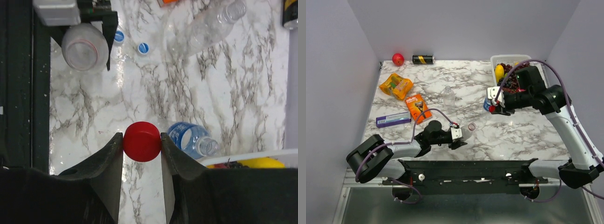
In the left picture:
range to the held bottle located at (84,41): 0.215 metres
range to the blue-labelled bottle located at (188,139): 0.311 metres
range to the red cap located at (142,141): 0.141 metres
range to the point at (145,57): 0.456 metres
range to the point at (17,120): 0.379 metres
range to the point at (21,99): 0.381 metres
